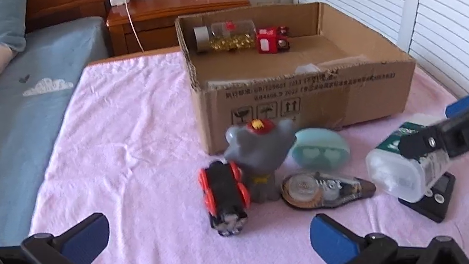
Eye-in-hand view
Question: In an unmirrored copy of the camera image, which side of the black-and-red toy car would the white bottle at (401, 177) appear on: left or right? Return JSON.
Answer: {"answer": "right"}

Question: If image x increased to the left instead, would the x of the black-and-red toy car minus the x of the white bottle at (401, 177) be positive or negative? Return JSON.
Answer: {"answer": "positive"}

